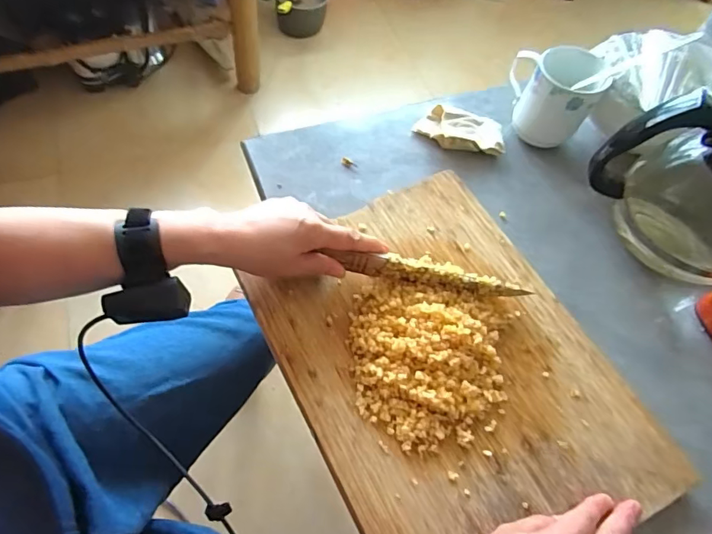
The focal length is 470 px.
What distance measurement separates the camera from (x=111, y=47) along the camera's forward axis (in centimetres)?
121.3

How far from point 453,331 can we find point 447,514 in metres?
0.15

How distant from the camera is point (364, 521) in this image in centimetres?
36.4

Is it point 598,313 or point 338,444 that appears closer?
point 338,444

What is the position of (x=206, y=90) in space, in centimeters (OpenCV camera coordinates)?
(-49.1, -56.5, 150.5)

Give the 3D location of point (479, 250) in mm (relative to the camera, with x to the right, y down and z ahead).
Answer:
(125, -14, 513)

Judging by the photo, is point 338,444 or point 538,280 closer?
point 338,444

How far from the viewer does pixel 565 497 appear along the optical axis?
1.301ft

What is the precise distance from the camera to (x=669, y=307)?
55.8cm

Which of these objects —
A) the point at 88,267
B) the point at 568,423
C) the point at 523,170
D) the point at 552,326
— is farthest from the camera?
the point at 523,170

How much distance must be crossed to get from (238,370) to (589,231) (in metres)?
0.45

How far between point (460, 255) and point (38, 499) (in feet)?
1.46

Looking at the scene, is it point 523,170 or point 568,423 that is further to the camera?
point 523,170

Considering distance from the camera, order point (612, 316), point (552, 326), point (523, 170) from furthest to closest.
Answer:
point (523, 170) > point (612, 316) > point (552, 326)

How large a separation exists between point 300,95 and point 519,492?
142.2cm

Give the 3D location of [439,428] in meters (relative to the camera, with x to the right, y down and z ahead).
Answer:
(0.069, 0.140, 0.405)

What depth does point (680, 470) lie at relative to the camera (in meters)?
0.42

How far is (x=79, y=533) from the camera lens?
369 millimetres

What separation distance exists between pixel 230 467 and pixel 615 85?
925 mm

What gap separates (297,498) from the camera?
0.93m

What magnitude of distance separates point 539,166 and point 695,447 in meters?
0.34

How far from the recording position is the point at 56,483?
14.60 inches

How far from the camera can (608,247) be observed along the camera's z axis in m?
0.57
